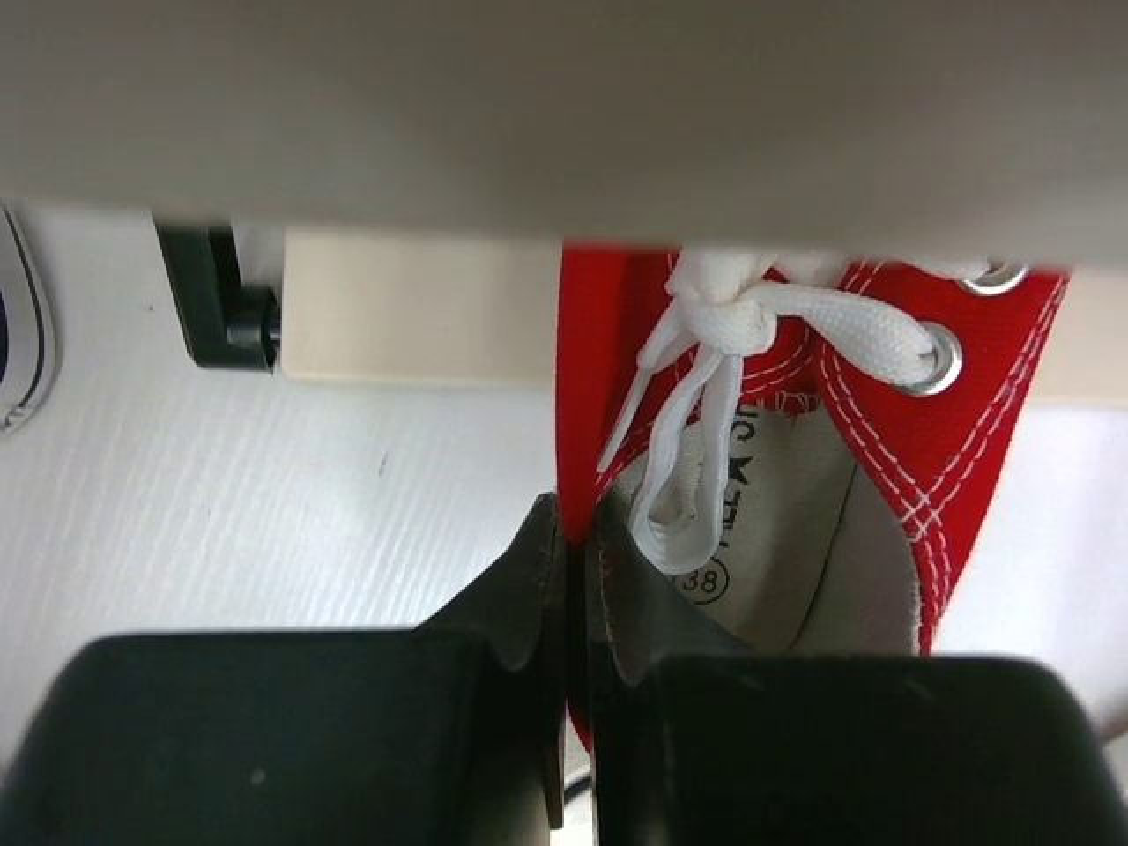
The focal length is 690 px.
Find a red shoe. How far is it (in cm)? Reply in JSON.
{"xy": [797, 415], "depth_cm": 12.8}
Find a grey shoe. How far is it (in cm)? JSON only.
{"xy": [25, 318], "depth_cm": 19.3}
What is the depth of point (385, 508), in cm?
22.8
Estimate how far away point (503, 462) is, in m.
0.237
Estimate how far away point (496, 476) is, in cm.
23.6
